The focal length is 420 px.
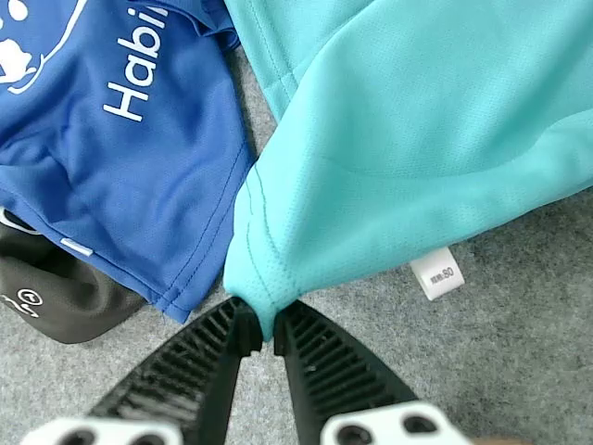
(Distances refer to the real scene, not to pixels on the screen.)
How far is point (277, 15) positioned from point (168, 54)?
61mm

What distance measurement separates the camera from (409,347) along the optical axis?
0.204 metres

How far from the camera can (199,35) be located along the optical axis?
0.733ft

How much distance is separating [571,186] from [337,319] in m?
0.116

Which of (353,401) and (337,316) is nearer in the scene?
(353,401)

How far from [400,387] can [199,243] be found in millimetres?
158

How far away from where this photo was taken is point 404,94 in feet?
0.545

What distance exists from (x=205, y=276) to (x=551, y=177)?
16.5cm

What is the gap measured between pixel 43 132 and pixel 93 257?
7.5cm

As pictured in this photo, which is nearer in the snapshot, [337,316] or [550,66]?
[550,66]

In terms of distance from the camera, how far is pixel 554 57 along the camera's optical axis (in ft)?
0.552

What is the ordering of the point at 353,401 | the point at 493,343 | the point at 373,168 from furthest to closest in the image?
the point at 493,343 → the point at 373,168 → the point at 353,401

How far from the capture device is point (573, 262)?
185mm

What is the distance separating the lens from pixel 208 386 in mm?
88

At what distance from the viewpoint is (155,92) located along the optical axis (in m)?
0.222

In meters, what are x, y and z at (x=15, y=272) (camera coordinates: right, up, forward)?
(-0.148, -0.028, 0.231)

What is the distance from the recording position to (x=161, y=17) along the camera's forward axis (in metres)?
0.216

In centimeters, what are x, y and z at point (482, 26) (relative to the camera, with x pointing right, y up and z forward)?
(8.0, 7.9, 17.3)

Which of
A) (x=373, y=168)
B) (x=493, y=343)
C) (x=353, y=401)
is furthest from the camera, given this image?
(x=493, y=343)

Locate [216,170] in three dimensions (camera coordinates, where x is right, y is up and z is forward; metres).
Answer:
(-0.038, 0.027, 0.228)

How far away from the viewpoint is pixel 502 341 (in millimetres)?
193

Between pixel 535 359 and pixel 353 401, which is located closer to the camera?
pixel 353 401

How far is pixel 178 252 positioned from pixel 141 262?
0.021 metres
